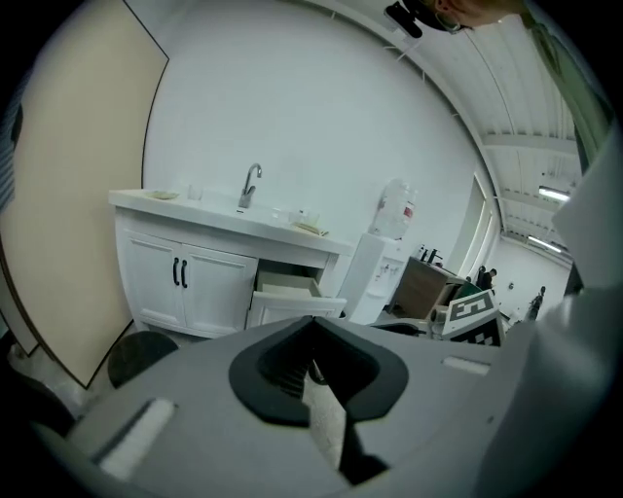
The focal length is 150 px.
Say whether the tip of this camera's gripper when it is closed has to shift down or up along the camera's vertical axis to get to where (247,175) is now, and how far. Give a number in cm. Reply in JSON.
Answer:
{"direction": "up", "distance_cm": 46.3}

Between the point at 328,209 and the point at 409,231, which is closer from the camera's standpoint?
the point at 328,209

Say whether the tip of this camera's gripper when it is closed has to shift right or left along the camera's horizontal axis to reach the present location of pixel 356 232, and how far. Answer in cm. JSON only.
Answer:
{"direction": "right", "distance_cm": 35.6}

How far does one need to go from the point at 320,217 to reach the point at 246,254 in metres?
0.634

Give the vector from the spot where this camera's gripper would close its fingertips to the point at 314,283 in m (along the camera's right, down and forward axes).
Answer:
(0.007, 0.110, 0.547)

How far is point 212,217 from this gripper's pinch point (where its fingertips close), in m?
0.465

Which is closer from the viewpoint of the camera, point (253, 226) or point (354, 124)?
point (253, 226)

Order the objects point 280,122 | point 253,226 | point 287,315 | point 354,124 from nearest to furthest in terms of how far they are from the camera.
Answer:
point 287,315 < point 253,226 < point 280,122 < point 354,124

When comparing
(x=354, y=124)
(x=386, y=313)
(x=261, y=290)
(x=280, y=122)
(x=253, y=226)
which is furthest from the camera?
(x=386, y=313)

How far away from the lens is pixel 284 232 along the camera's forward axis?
0.493 m

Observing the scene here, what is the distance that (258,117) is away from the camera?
27.30 inches

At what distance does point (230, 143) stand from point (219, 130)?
0.369 ft

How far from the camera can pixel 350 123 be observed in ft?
2.794

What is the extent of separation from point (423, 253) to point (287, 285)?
1.651 m

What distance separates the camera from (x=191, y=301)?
513mm

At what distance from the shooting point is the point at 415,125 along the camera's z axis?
3.217ft

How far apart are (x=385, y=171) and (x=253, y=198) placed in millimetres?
1040

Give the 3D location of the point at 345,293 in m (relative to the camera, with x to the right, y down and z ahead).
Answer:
(0.289, 0.395, 1.223)

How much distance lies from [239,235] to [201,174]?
620mm

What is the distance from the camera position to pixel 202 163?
0.697 metres

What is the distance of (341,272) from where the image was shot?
1237 millimetres

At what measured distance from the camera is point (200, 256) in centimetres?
47.1

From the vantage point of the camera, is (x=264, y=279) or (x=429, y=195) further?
(x=429, y=195)

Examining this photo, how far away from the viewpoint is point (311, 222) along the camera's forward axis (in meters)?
0.904

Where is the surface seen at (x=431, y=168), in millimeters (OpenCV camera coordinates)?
(1262, -833, 1179)

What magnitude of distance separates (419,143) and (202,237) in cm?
182.1

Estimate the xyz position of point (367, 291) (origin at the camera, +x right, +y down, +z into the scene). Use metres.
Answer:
(0.417, 0.326, 1.034)
